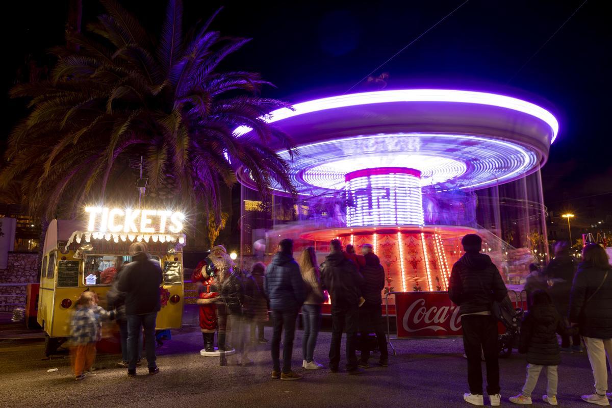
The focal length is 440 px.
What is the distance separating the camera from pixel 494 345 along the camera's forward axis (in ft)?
14.1

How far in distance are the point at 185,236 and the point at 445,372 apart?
5.25 m

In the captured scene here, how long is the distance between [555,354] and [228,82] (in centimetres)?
948

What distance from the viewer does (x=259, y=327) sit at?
27.3 ft

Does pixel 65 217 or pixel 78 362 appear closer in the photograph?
pixel 78 362

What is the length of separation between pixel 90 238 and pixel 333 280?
14.7 ft

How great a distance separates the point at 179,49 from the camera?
421 inches

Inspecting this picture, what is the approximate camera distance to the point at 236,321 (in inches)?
249

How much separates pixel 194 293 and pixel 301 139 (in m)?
10.1

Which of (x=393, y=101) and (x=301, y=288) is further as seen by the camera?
(x=393, y=101)

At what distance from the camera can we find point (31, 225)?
81.1ft

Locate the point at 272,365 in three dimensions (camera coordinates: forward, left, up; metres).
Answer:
(6.23, 0.48, -2.30)

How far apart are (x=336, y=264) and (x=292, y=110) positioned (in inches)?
216

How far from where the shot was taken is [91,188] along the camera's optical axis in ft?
36.2

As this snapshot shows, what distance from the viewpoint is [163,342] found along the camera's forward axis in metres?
8.50

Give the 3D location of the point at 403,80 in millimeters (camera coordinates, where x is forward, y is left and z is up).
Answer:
(9398, -2082, 2650)

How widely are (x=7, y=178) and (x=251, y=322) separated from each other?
7.55 metres

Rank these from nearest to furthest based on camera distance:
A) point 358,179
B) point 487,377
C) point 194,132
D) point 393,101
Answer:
point 487,377 → point 393,101 → point 194,132 → point 358,179

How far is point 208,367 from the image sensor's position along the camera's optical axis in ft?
20.1

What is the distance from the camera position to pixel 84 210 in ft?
29.8

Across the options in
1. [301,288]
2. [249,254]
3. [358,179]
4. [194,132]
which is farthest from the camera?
[249,254]

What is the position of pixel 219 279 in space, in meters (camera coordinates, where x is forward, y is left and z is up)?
(6.82, 1.35, -1.18)

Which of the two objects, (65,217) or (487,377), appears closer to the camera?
(487,377)
